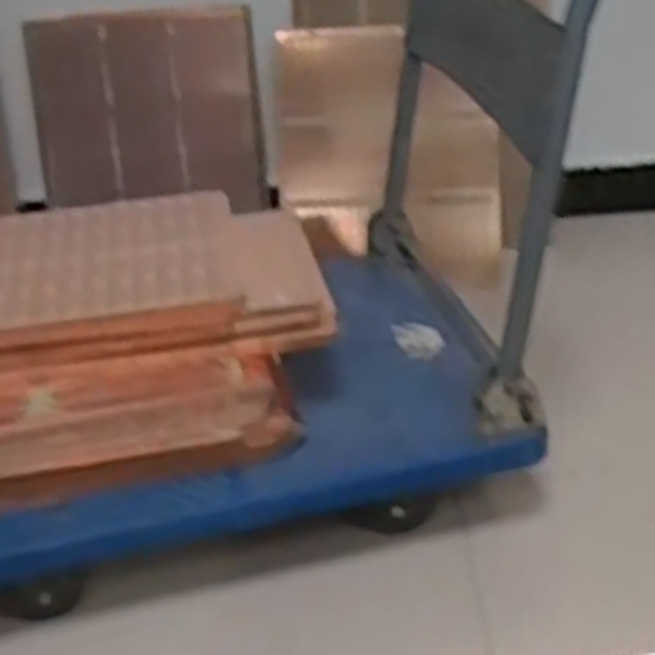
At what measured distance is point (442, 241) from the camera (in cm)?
175.4

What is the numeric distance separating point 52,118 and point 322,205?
0.444 meters

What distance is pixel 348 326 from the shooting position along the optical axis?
1423 millimetres

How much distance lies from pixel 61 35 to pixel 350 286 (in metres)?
0.607

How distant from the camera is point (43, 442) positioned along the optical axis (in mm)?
1118

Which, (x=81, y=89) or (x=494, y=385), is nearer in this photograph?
(x=494, y=385)

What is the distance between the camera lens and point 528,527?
4.356 ft

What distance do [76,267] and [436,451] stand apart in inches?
16.81

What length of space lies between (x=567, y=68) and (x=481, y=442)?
40.7 centimetres

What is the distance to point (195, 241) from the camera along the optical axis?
1229mm

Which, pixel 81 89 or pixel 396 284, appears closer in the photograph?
pixel 396 284

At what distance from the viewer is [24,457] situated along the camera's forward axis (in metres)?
1.114

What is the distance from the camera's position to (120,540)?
3.778ft

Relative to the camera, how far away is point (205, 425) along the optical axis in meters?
1.156

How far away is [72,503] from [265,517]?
0.651 feet

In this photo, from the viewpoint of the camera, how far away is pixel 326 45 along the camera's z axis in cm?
177.3

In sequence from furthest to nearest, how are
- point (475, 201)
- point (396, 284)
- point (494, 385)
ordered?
point (475, 201) > point (396, 284) > point (494, 385)

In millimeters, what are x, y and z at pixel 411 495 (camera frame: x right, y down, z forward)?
(89, 177, 1212)

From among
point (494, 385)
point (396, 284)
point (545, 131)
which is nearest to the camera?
point (545, 131)

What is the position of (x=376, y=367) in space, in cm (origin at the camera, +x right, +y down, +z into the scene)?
(5.7, 4.6, 133.5)

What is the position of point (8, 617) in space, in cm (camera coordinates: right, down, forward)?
(-33.7, 30.6, 122.4)

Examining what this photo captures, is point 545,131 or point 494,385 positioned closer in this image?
point 545,131

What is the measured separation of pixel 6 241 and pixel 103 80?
0.550 meters
